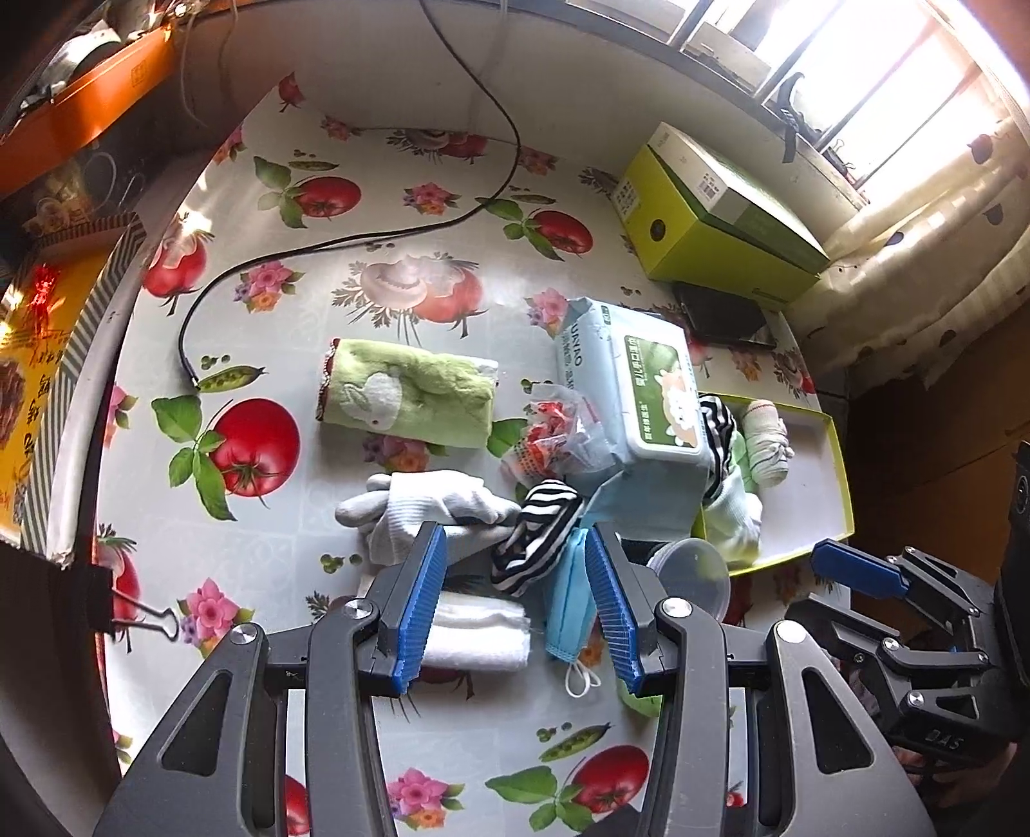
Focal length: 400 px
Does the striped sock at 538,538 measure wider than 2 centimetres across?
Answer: yep
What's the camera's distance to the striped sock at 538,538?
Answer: about 22 centimetres
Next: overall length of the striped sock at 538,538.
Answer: about 8 centimetres
